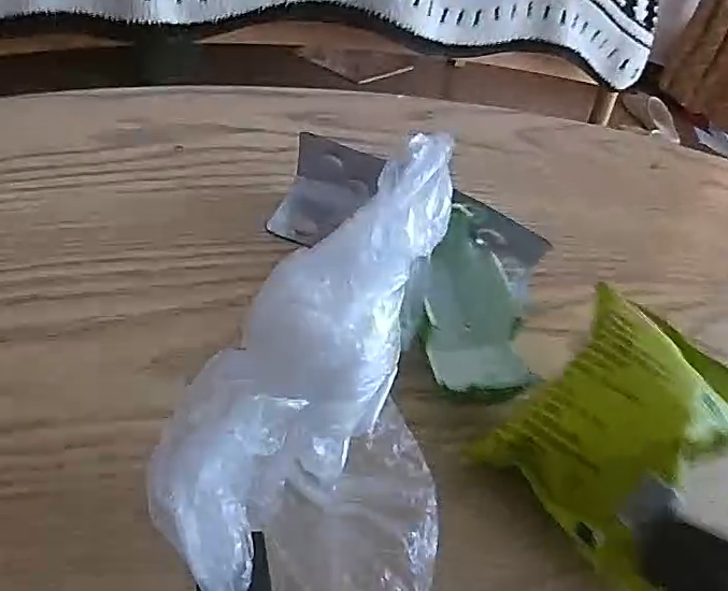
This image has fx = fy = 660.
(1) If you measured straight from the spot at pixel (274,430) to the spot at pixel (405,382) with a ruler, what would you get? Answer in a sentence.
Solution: Taking depth into account, the spot at pixel (274,430) and the spot at pixel (405,382) are 105 mm apart.
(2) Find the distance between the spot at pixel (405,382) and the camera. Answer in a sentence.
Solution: The spot at pixel (405,382) lies at roughly 223 mm from the camera.
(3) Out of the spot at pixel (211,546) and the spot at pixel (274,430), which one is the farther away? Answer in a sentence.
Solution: Of the spot at pixel (211,546) and the spot at pixel (274,430), the more remote from the camera is the spot at pixel (274,430).
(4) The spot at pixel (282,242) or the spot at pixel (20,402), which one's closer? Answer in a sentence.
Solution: Comparing the spot at pixel (20,402) with the spot at pixel (282,242), the nearer to the camera is the spot at pixel (20,402).
